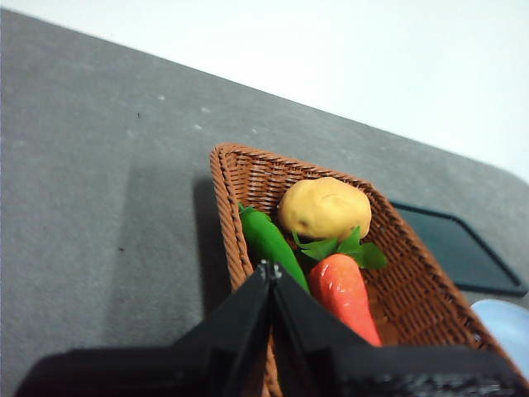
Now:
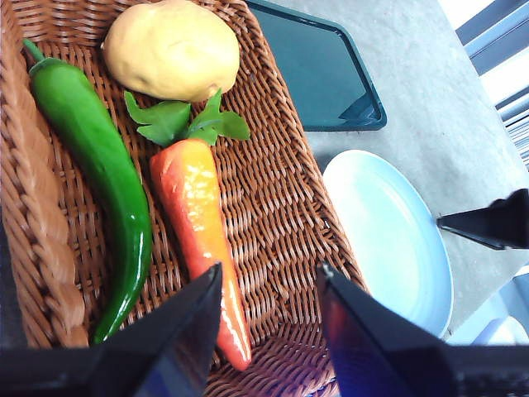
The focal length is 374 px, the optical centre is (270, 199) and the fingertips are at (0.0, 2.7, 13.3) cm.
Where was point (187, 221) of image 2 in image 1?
[342, 311]
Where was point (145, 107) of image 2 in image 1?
[304, 242]
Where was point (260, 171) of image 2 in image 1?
[401, 298]
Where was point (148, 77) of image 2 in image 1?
[307, 220]
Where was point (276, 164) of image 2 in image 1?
[415, 289]
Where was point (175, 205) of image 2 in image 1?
[331, 299]
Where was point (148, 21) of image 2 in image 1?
[308, 186]
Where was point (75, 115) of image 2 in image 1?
[263, 235]
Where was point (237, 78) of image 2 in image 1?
[370, 232]
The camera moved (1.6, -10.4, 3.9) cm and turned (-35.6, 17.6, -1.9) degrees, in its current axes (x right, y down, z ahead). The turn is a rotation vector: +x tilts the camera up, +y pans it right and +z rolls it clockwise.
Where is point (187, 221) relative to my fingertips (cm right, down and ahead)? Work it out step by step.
Same point in image 1: (342, 311)
Lens distortion: small
Corrected for the turn = (342, 311) rotated by (35.6, -17.6, 1.9) degrees = (223, 69)
Parallax in y = 69 - 221 = -152 px
Pixels from centre = 69 - 199 = -130 px
Depth = (focal length * move down - pixels from centre * move ahead) / parallax = (374 * (-10.4) - (-130) * 3.9) / (-152) = (-3889.6 - (-507)) / (-152) = -3382.6 / (-152) = 22.3 cm
Right of the camera = (x - centre x) * depth / focal length = (187 - 270) * 22.3 / 374 = -4.9 cm
Down from the camera = (y - centre y) * depth / focal length = (221 - 199) * 22.3 / 374 = 1.3 cm
From the fingertips = (right, down, depth) - fingertips = (-4.9, 1.3, 22.3) - (0.0, 2.7, 13.3) = (-4.9, -1.4, 9.0) cm
If I closed now, would that point be between the fingertips? no
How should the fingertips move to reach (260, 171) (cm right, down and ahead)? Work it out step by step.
Same point in image 1: (401, 298)
Lens distortion: small
Corrected for the turn = (401, 298) rotated by (35.6, -17.6, 1.9) degrees = (280, 59)
Parallax in y = 59 - 171 = -112 px
Pixels from centre = 59 - 199 = -140 px
Depth = (focal length * move down - pixels from centre * move ahead) / parallax = (374 * (-10.4) - (-140) * 3.9) / (-112) = (-3889.6 - (-546)) / (-112) = -3343.6 / (-112) = 29.9 cm
Right of the camera = (x - centre x) * depth / focal length = (260 - 270) * 29.9 / 374 = -0.8 cm
Down from the camera = (y - centre y) * depth / focal length = (171 - 199) * 29.9 / 374 = -2.2 cm
From the fingertips = (right, down, depth) - fingertips = (-0.8, -2.2, 29.9) - (0.0, 2.7, 13.3) = (-0.8, -4.9, 16.6) cm
If I closed now, would that point be between the fingertips? no
